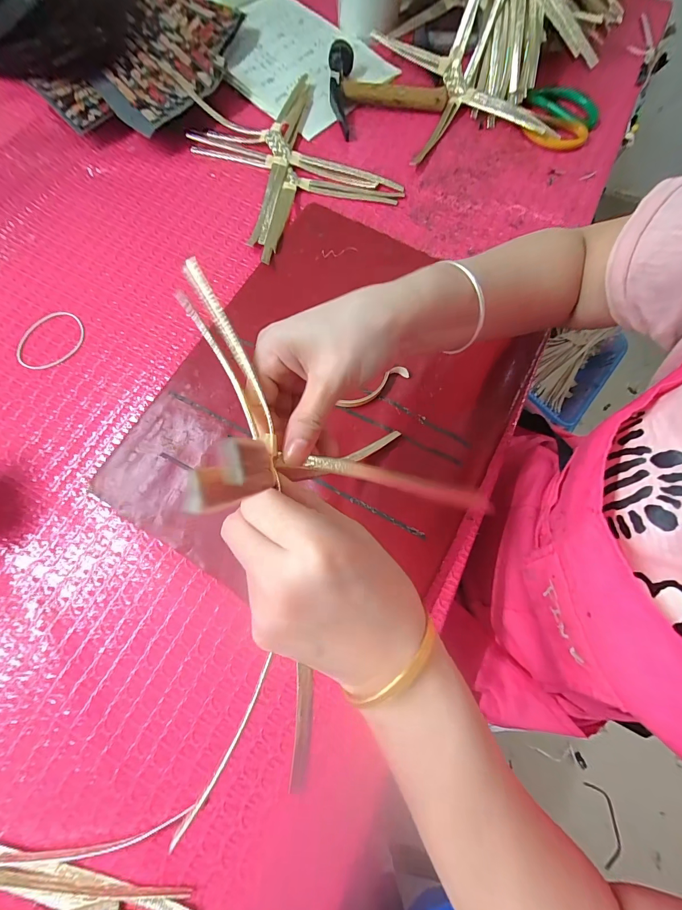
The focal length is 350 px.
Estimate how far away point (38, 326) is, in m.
0.371
